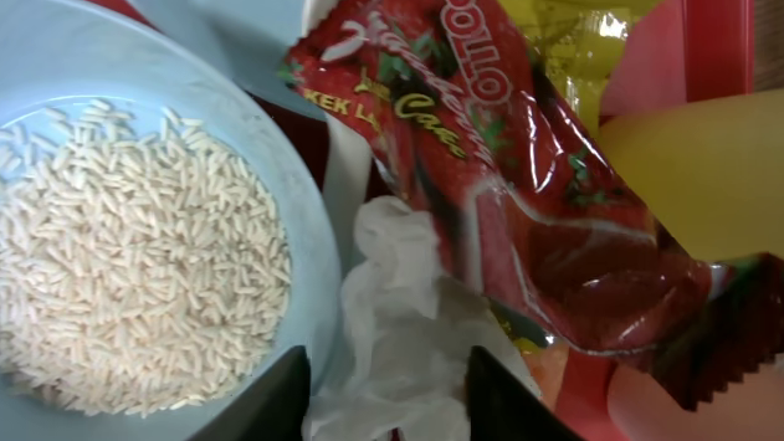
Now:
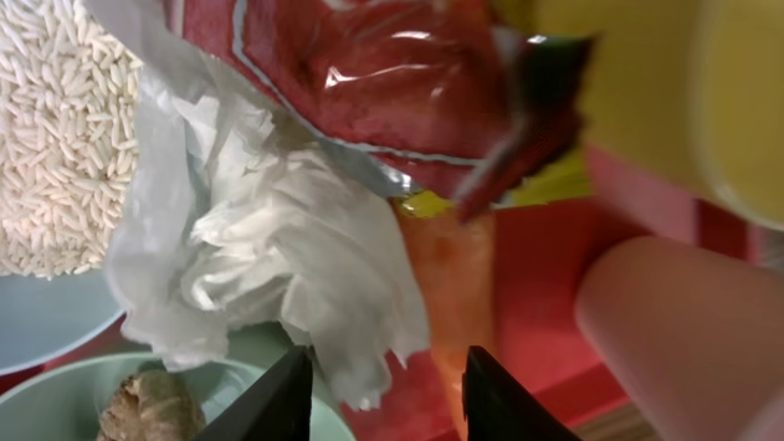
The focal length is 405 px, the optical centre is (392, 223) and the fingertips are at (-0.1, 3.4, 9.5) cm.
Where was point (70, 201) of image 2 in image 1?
[190, 347]
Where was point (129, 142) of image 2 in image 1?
[248, 288]
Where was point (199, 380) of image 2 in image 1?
out of view
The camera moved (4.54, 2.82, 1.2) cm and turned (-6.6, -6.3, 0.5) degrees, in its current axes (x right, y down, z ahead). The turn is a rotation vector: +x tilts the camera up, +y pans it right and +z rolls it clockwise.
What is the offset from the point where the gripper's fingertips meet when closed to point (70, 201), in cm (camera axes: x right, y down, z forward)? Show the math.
Same point in image 1: (190, 347)
Lens distortion: small
With the camera's turn undone = (190, 347) rotated by (6.6, 6.3, -0.5) degrees = (248, 294)
Shift in x = 248 - 70 = 178 px
Pixels from centre = 248 - 392 = -144 px
Depth = (focal length × move right - pixels from centre × move ahead) / shift = (405 × 4.54 - (-144) × 1.2) / 178 = (1838.7 - (-172.8)) / 178 = 2011.5 / 178 = 11.3 cm
Right of the camera = (x - centre x) × depth / focal length = (70 - 392) × 11.3 / 405 = -9.0 cm
Down from the camera = (y - centre y) × depth / focal length = (201 - 223) × 11.3 / 405 = -0.6 cm
Offset = (right, down, depth) - fingertips = (-9.0, -0.6, 11.3) - (-0.1, 3.4, 9.5) = (-8.9, -4.0, 1.8) cm
Is that point where the fingertips would close? no
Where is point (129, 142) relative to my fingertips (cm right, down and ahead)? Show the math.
Same point in image 1: (248, 288)
Lens distortion: small
With the camera's turn undone = (248, 288) rotated by (6.6, 6.3, -0.5) degrees = (298, 240)
Shift in x = 298 - 129 = 169 px
Pixels from centre = 298 - 392 = -94 px
Depth = (focal length × move right - pixels from centre × move ahead) / shift = (405 × 4.54 - (-94) × 1.2) / 169 = (1838.7 - (-112.8)) / 169 = 1951.5 / 169 = 11.5 cm
Right of the camera = (x - centre x) × depth / focal length = (129 - 392) × 11.5 / 405 = -7.5 cm
Down from the camera = (y - centre y) × depth / focal length = (142 - 223) × 11.5 / 405 = -2.3 cm
Offset = (right, down, depth) - fingertips = (-7.5, -2.3, 11.5) - (-0.1, 3.4, 9.5) = (-7.4, -5.7, 2.0) cm
Is that point where the fingertips would close? no
